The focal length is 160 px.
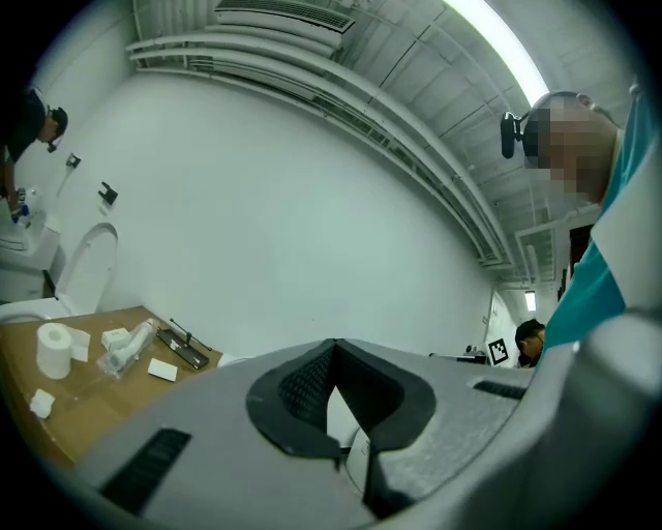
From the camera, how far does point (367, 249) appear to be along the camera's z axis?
3.708 feet

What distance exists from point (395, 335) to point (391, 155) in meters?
1.561

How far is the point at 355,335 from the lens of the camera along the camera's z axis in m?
1.006

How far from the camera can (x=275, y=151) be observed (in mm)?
967

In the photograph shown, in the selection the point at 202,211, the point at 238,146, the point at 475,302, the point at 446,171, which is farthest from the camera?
the point at 475,302

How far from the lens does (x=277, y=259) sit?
0.893 meters

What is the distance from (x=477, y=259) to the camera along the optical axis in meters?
1.867

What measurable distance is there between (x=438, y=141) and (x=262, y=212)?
1418 millimetres

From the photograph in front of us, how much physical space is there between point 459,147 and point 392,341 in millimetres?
1938

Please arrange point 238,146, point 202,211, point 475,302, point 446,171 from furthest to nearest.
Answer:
point 475,302 > point 446,171 > point 238,146 > point 202,211

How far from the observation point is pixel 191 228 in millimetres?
721

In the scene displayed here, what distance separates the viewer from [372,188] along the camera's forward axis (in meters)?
1.238

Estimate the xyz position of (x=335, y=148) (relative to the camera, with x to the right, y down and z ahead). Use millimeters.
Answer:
(20, -976, 1160)

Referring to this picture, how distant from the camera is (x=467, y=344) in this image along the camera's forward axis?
1542mm

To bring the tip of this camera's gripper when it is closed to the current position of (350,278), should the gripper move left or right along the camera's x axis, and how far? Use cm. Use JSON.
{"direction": "right", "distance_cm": 10.6}

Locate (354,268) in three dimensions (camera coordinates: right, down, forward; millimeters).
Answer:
(145, 42, 1068)

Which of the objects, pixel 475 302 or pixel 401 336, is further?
pixel 475 302

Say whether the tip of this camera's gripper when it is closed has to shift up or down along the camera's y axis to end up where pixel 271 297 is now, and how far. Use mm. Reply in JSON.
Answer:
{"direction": "down", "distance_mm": 148}

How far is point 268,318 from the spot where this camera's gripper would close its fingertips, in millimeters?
855

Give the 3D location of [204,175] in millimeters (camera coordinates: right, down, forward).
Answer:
(-841, -569, 766)

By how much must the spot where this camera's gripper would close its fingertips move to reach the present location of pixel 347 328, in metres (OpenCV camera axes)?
(0.083, 0.388, 0.882)

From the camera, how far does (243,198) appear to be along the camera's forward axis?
0.855 m

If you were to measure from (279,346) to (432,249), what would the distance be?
158.4cm

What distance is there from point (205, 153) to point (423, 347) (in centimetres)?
237.3

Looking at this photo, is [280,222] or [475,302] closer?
[280,222]

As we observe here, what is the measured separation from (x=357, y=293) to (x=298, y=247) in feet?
1.636
